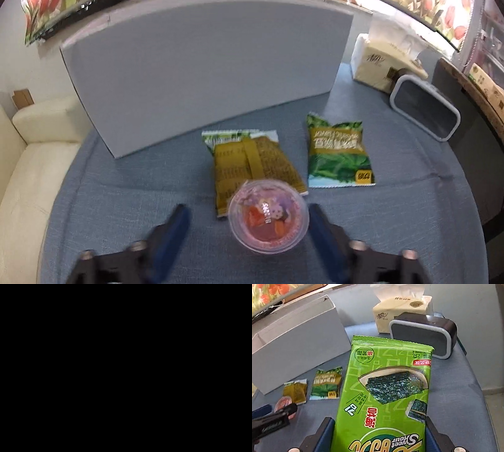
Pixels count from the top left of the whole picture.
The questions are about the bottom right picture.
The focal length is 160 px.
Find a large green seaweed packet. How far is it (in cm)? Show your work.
Position in the image: (386, 412)
Endpoints: (336, 416), (425, 430)
Apparent size = sqrt((425 - 336)^2 + (430 - 416)^2) = 90 px
Actual size: about 6.3 cm
Distance = focal length * actual size / apparent size = 160 * 6.3 / 90 = 11.2 cm
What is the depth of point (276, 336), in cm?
46.7
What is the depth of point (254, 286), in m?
0.43
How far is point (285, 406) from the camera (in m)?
0.25
